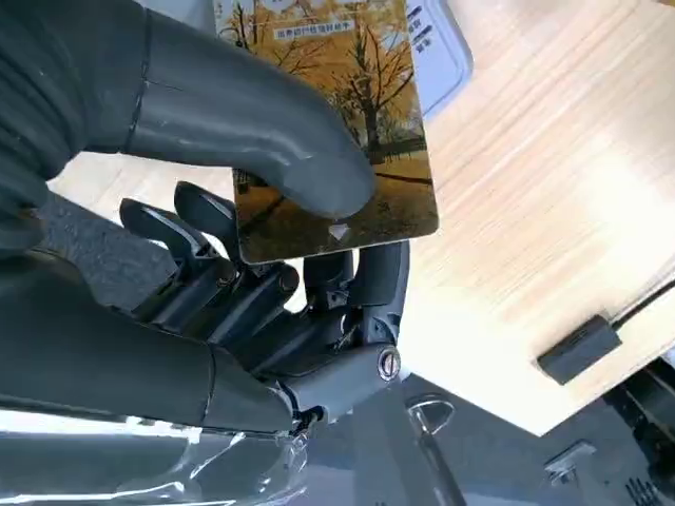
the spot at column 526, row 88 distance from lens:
23.2 cm
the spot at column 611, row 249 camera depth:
36.3 cm
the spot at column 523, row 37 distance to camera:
21.3 cm
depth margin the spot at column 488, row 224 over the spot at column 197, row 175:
8.9 cm
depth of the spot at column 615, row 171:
30.0 cm
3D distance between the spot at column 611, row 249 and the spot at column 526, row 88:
20.0 cm
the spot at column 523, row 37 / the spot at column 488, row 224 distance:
11.5 cm
